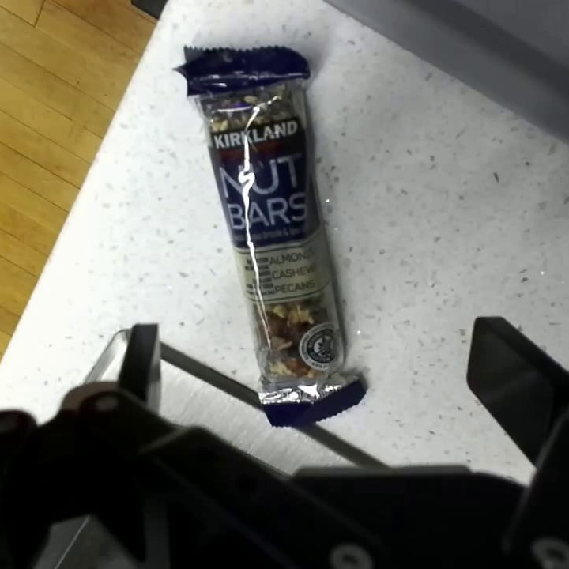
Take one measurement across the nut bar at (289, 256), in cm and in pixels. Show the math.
Real size ≈ 15.5 cm
Edge pixels: (237, 49), (330, 416)
Size in the image = √((330 - 237)² + (416 - 49)²) = 379 px
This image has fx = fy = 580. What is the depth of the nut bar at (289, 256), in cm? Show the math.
Distance from the camera = focal length · real size / size in the image = 580 · 15.5 / 379 = 23.7 cm
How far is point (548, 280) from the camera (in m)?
0.225
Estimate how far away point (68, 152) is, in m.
1.183
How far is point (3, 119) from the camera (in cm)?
117.9
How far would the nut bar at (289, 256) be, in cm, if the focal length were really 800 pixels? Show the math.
Distance from the camera = focal length · real size / size in the image = 800 · 15.5 / 379 = 32.7 cm
